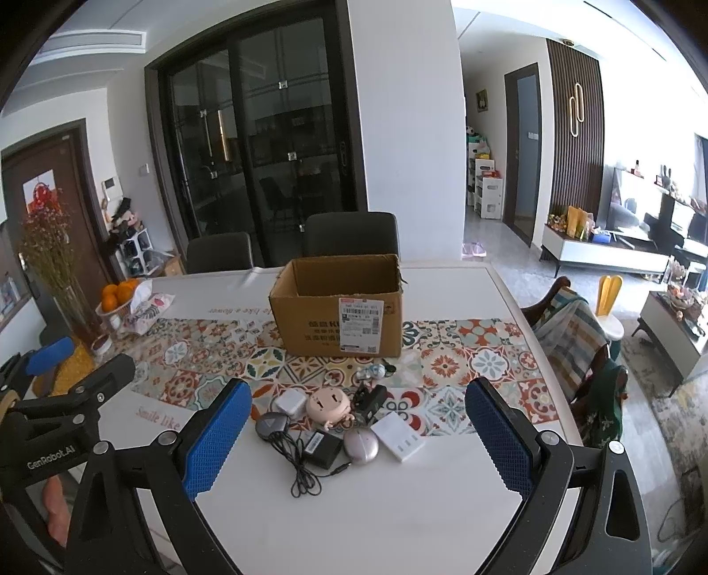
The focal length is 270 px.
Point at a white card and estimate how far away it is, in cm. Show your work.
Position in the image: (359, 316)
Edges: (339, 324), (380, 327)
Apparent size = sqrt((380 - 339)^2 + (327 - 324)^2) = 41 px
True size ≈ 7.1 cm
Depth = focal length * true size / apparent size = 270 * 7.1 / 41 = 46.8 cm
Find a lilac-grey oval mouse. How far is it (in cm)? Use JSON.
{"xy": [359, 440], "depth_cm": 34.6}
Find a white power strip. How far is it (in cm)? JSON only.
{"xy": [392, 430], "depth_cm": 36.7}
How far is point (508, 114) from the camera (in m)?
2.367
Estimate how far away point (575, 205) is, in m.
1.875
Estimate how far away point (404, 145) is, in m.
1.295
